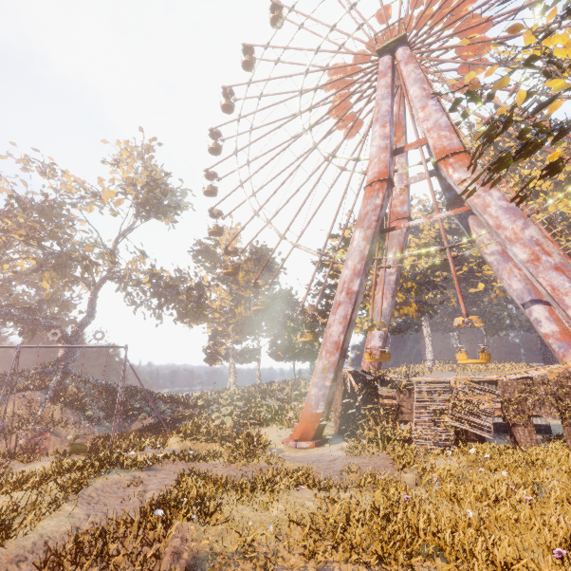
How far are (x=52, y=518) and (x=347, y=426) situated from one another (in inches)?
576

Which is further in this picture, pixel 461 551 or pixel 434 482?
pixel 434 482

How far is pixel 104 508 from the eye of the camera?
9.04 m

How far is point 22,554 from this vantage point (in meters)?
6.55

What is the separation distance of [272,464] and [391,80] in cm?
2546

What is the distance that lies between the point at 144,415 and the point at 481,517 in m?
26.2

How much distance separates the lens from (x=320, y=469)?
1221cm

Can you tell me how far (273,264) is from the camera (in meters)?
59.2

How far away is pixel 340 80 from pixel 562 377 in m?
26.8

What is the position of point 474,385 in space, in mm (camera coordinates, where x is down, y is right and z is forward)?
(5179, 9775, 15563)

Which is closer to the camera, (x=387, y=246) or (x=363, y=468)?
(x=363, y=468)

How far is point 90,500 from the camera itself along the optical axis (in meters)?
9.42

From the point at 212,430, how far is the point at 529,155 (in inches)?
707

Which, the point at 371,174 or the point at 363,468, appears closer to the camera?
the point at 363,468

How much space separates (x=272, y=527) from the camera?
7473 millimetres

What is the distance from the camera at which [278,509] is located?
8536 millimetres

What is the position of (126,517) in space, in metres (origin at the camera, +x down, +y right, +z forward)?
(5.78, -3.95, 7.51)

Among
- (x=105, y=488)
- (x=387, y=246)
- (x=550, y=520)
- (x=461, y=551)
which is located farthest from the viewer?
(x=387, y=246)

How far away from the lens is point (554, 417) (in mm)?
13390

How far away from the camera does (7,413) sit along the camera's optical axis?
75.5 ft

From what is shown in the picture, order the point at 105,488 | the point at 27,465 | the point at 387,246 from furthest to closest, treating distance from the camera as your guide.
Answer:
the point at 387,246, the point at 27,465, the point at 105,488

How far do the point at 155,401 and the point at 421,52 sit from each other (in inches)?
1580

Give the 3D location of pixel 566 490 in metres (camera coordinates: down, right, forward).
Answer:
(5.60, 7.66, 8.17)
